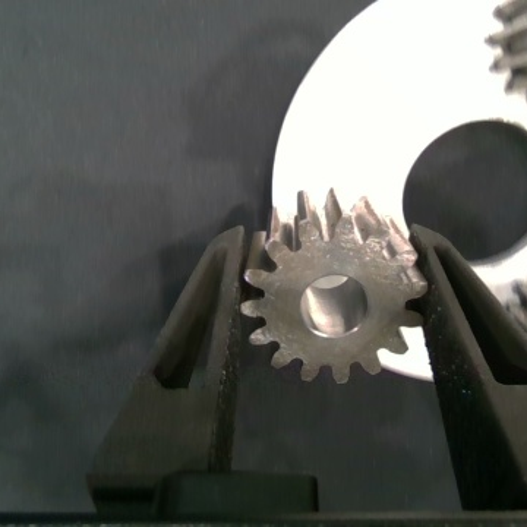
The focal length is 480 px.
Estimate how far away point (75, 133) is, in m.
0.165
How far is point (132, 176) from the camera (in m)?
0.167
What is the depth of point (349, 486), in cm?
20.0
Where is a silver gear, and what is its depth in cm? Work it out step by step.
Location: (325, 321)
Endpoints: (244, 273), (409, 299)
Span in pixels = sqrt((409 - 244)^2 + (299 - 273)^2) = 167 px
Actual span ≈ 3.6 cm
Depth = focal length * actual span / span in pixels = 480 * 3.6 / 167 = 10.3 cm
